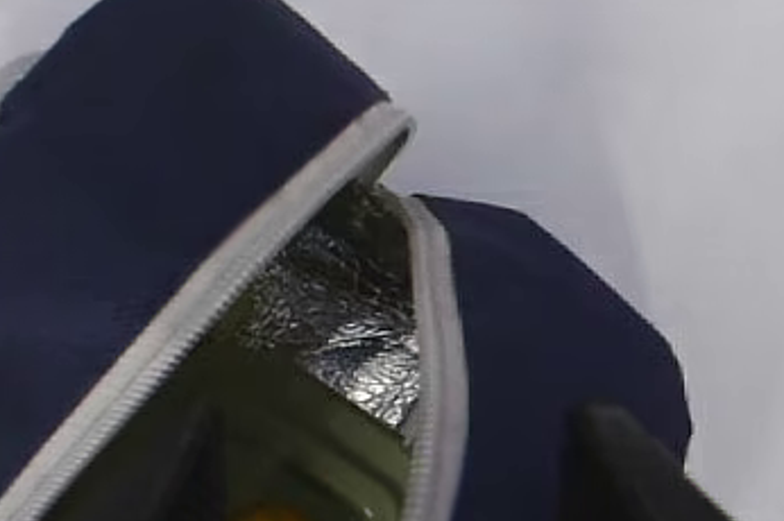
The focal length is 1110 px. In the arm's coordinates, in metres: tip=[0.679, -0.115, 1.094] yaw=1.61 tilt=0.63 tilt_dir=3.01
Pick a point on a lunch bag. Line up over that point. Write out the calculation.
Lunch bag: pixel (78, 245)
Going straight down, the gripper lands at: (283, 478)
Offset right in the picture ~ -0.043 m
Offset up in the picture ~ 0.038 m
Picture right, in the arm's axes = (cos(yaw), sin(yaw)) = (cos(1.61), sin(1.61)) = (-0.039, 0.999)
Picture up, in the arm's axes = (-sin(yaw), cos(yaw)) = (-0.999, -0.039)
Move = offset right * picture right + offset up * picture up = -0.043 * (-0.039, 0.999) + 0.038 * (-0.999, -0.039) = (-0.036, -0.044) m
New position = tip + move = (0.679, -0.115) + (-0.036, -0.044) = (0.643, -0.159) m
Distance to move = sqrt((-0.036)**2 + (-0.044)**2) = 0.057 m
Lined up to begin with (within 0.02 m)? 0.057 >= 0.02, so no
